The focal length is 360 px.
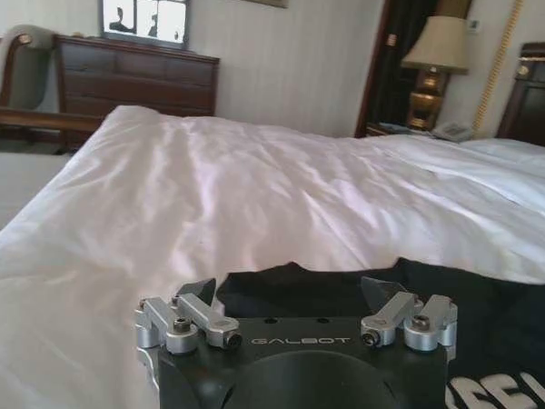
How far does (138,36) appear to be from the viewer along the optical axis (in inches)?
116.37

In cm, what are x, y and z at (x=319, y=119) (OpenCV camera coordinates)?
(47.8, -86.9, 367.9)

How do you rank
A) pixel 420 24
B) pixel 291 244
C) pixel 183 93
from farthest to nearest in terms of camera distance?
1. pixel 420 24
2. pixel 183 93
3. pixel 291 244

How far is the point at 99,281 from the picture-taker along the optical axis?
0.371m

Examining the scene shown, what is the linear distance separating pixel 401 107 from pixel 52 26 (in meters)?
3.195

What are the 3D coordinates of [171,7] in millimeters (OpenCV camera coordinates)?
(-838, -1626, 2942)

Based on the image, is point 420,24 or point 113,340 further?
point 420,24

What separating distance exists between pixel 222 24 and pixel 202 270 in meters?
3.174

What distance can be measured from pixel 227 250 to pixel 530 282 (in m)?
0.467

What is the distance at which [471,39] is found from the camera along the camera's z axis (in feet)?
7.875

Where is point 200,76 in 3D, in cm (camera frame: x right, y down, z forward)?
(-56.2, -99.3, 278.2)

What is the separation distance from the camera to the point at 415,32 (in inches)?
133.39

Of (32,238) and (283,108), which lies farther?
(283,108)

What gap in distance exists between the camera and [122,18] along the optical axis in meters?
2.873

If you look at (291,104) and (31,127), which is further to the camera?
(291,104)

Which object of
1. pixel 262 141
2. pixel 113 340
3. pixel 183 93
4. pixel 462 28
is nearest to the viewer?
pixel 113 340

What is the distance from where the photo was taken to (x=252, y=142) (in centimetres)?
114.1

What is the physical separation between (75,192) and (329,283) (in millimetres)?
395

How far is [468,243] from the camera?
646 mm

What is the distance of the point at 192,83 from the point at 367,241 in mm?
2533

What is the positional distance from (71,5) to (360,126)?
274.9 centimetres

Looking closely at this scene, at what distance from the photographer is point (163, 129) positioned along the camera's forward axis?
1148 millimetres

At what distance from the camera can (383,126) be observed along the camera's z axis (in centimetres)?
243.9
